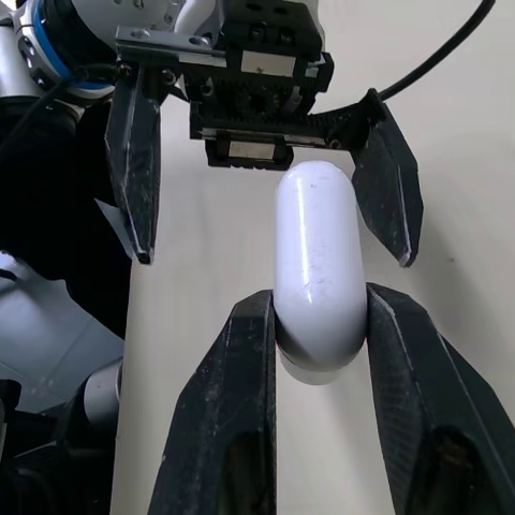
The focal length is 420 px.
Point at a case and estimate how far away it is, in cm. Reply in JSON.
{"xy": [314, 259], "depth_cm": 9.0}
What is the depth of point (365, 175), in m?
0.157
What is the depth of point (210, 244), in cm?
28.2
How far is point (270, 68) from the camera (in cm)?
14.2
